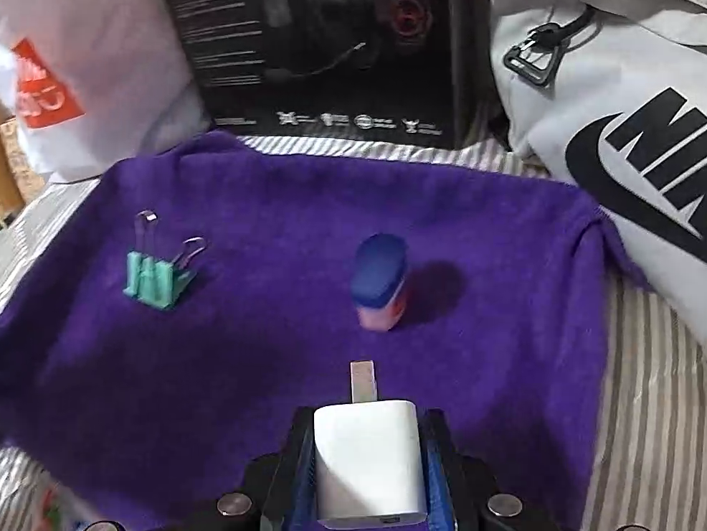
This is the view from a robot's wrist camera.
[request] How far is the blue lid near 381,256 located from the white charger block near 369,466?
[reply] Approximately 10.8 cm
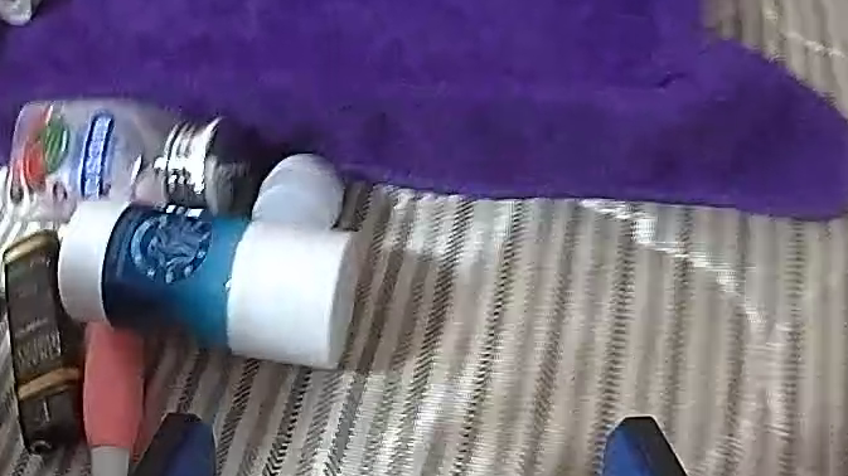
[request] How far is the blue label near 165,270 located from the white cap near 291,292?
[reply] Approximately 3.2 cm
